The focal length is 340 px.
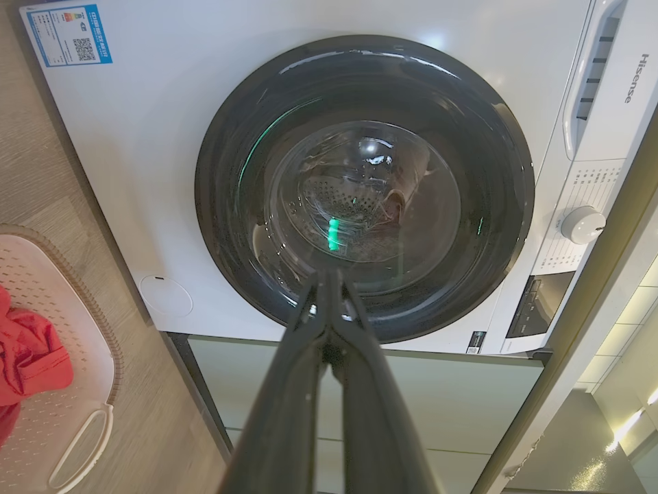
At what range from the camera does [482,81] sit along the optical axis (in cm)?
35.6

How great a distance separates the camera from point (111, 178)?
539mm

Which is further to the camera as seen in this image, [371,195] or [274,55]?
[371,195]

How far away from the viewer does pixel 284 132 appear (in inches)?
17.45

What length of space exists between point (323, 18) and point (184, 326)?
64.2cm

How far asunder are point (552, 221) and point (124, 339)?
0.809m

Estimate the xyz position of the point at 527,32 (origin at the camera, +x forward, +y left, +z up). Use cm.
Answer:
(34.5, -21.6, 23.4)

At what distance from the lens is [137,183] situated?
1.756ft

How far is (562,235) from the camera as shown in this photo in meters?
0.480

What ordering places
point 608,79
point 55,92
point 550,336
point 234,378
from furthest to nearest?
point 234,378
point 550,336
point 55,92
point 608,79

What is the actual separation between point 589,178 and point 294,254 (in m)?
0.438

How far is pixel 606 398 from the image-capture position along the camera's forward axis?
133.5 centimetres

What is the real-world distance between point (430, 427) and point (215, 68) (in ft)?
2.957

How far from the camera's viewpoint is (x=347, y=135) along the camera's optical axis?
0.454 meters

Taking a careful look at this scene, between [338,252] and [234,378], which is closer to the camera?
[338,252]

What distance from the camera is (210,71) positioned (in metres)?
0.419

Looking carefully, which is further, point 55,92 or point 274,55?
point 55,92

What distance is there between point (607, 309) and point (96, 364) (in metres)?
0.784

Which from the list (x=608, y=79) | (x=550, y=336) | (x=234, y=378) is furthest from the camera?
(x=234, y=378)

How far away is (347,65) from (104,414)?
54.4cm

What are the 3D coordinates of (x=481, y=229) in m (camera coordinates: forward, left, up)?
(0.475, -0.219, 0.025)

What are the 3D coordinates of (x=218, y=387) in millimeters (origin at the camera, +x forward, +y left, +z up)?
(891, 288, -368)

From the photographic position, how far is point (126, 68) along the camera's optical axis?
1.426 feet
